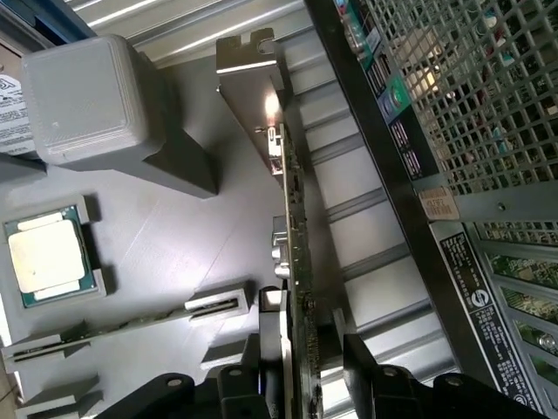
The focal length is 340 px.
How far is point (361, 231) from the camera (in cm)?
22.5
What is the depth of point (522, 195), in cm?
11.9
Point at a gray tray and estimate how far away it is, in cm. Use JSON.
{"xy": [174, 236], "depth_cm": 22.1}
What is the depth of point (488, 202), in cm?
13.9
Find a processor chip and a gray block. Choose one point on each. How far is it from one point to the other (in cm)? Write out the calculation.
Processor chip: at (48, 256), depth ≈ 20.7 cm
Gray block: at (88, 96), depth ≈ 8.3 cm
Gap across the image ≈ 10.9 cm
Depth gap = 20.7 − 8.3 = 12.4 cm
Distance = √(gap across the image² + depth gap²) = √(10.9² + 12.4²) = 16.5 cm
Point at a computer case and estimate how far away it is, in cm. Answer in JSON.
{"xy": [453, 96], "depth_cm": 13.5}
